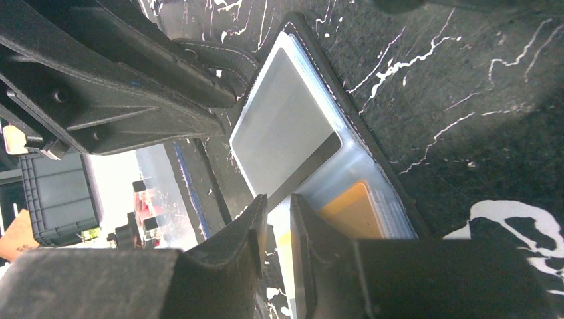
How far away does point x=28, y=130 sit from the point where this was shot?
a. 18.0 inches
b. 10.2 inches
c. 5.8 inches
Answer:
c.
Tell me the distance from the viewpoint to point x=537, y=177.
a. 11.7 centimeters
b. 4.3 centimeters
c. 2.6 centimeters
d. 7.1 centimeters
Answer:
d.
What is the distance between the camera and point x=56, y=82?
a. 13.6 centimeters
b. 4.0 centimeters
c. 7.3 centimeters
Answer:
a.
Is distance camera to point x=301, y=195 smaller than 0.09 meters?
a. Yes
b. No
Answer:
b.
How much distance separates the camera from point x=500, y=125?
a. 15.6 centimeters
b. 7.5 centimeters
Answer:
b.
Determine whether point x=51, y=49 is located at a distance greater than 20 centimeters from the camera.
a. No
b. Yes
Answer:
a.
